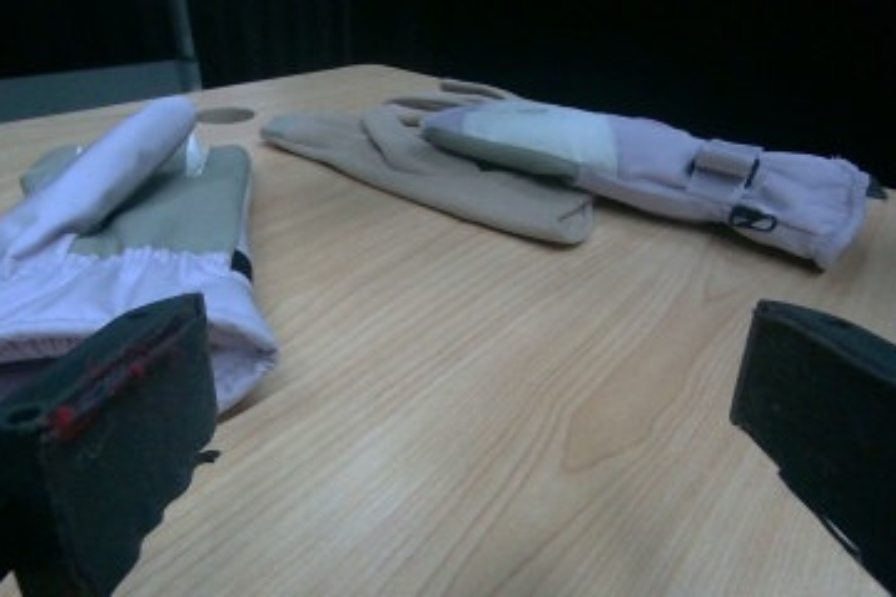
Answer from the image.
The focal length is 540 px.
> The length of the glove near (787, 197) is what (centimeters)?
Probably 21.3 cm.
